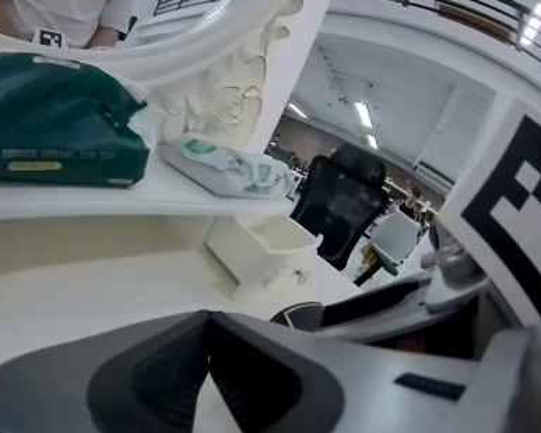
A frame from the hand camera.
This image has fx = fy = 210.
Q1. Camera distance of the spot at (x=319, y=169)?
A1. Somewhere near 52.4 in.

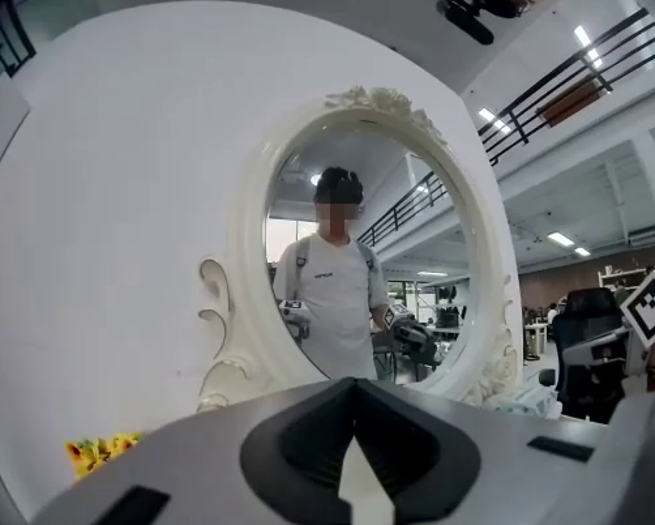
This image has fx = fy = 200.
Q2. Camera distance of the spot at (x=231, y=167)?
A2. Somewhere near 10.9 in.

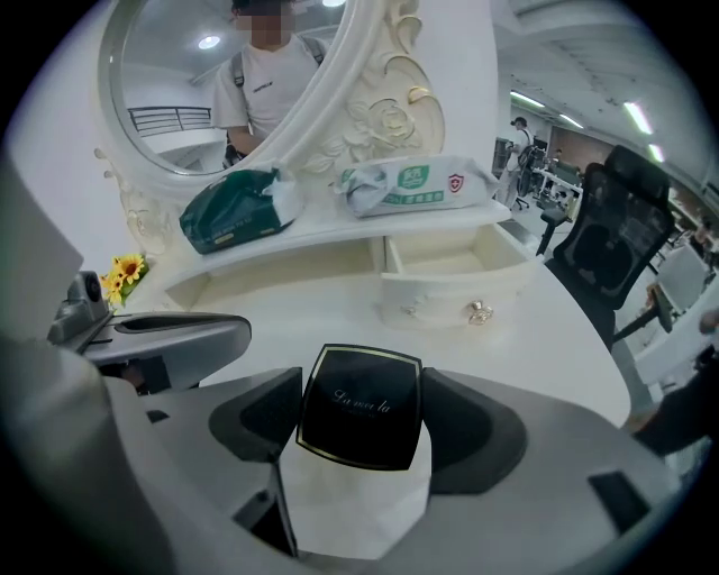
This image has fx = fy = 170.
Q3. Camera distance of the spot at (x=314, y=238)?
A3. Somewhere near 6.8 in.

